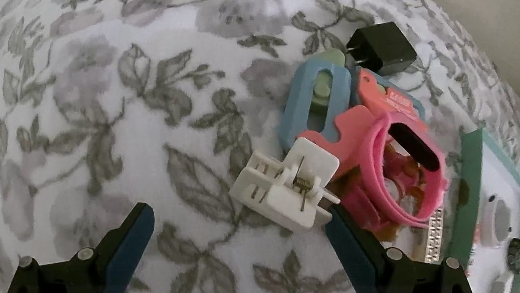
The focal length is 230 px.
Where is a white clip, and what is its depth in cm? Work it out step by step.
Position in the image: (286, 192)
Edges: (250, 157), (321, 198)
Size in the image = √((321 - 250)² + (198 - 157)²) = 82 px
True size ≈ 3.8 cm
Depth = focal length · true size / size in the image = 230 · 3.8 / 82 = 10.7 cm
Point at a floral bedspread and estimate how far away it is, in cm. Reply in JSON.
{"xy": [128, 68], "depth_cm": 15.3}
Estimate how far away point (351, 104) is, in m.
0.15
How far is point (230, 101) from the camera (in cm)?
15.3
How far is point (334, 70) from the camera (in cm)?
14.7
